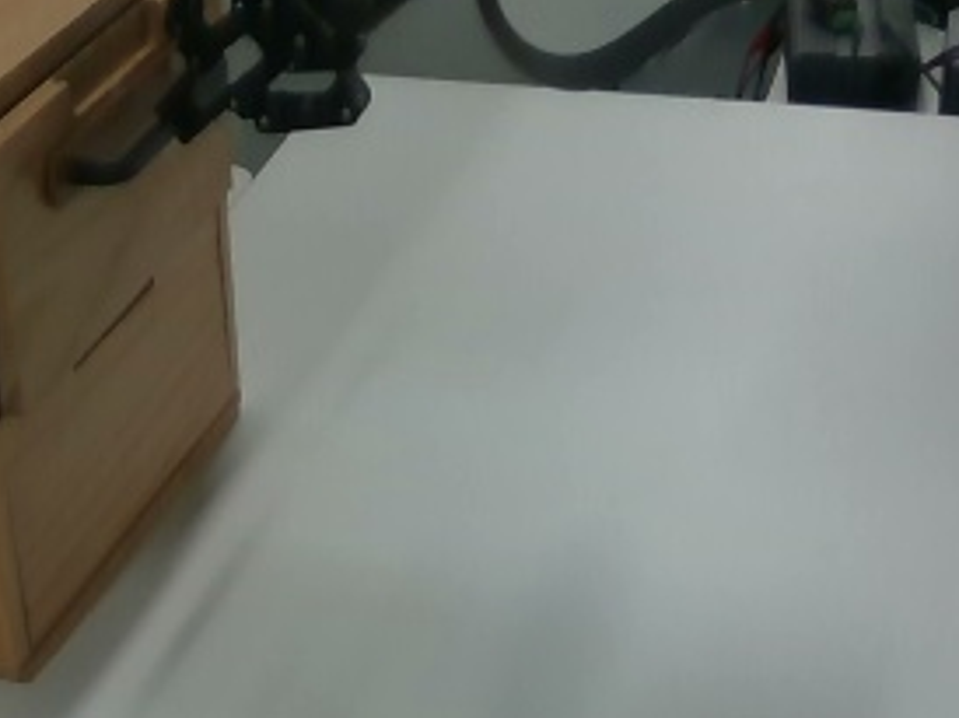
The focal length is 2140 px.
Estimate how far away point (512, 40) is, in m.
0.94
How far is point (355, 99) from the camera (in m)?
1.14
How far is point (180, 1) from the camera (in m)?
1.13
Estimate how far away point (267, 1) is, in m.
1.10
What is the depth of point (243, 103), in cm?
115.3
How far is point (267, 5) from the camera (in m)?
1.10
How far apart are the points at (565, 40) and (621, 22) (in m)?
0.03
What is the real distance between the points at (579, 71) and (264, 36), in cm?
24.2
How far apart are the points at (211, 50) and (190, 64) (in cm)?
1.6
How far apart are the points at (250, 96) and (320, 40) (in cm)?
5.3
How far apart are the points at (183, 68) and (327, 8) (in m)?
0.11
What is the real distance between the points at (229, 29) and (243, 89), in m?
0.04
